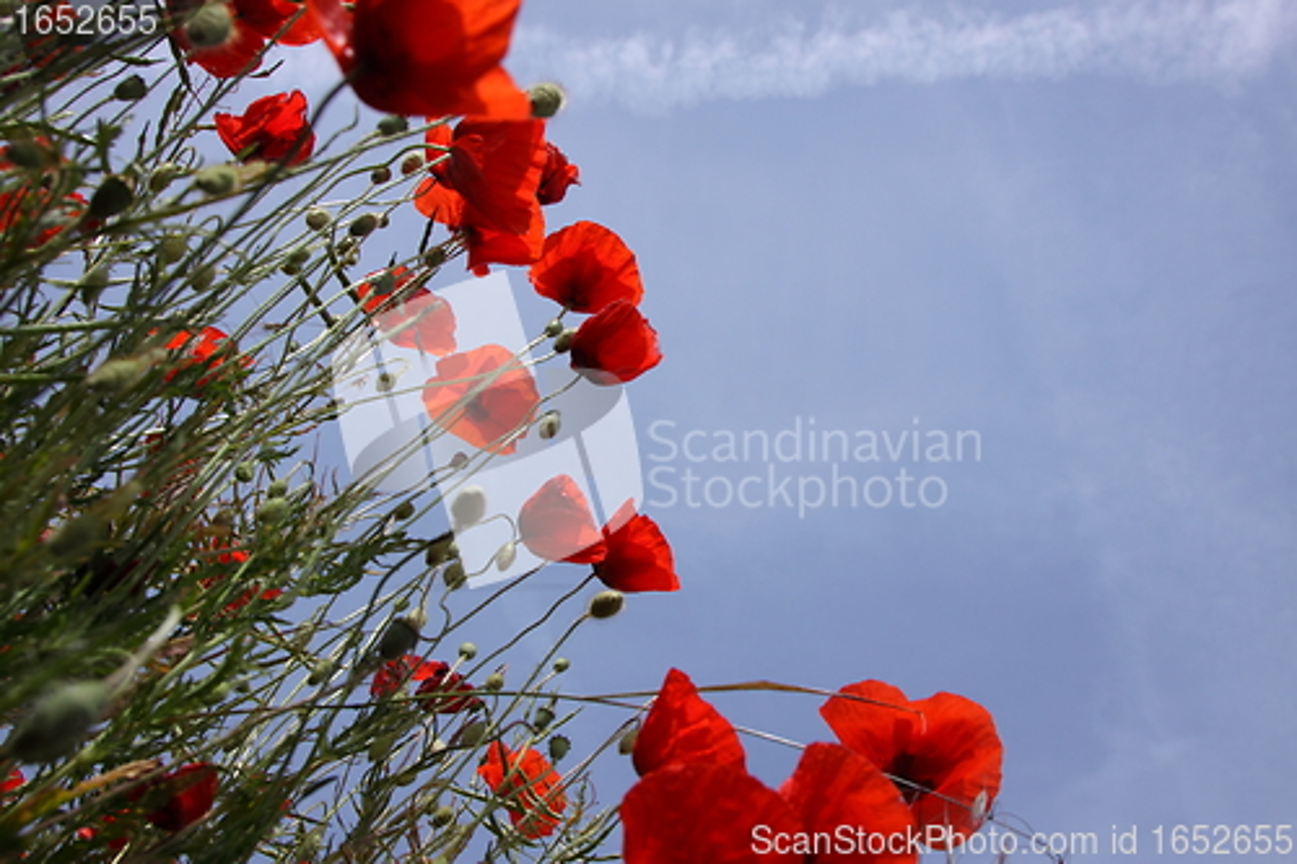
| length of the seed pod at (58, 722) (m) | 0.022 |
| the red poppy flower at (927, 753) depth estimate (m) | 0.366 |
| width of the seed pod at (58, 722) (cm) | 1.1 |
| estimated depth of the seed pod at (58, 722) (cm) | 21.8 |
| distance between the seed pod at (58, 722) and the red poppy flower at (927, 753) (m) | 0.255 |
